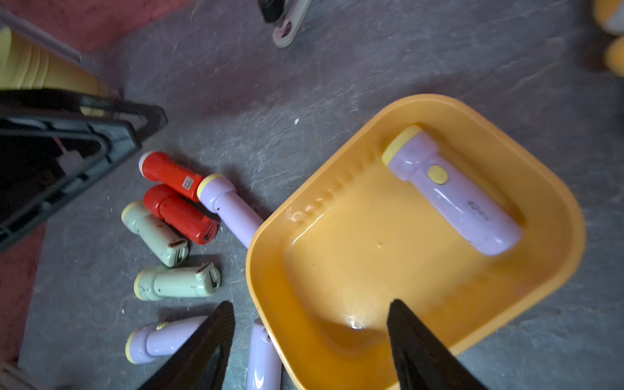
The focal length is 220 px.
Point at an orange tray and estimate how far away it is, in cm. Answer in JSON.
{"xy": [356, 244], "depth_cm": 24.7}
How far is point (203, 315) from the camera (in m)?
0.314
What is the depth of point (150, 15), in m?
0.507
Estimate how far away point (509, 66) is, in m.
0.220
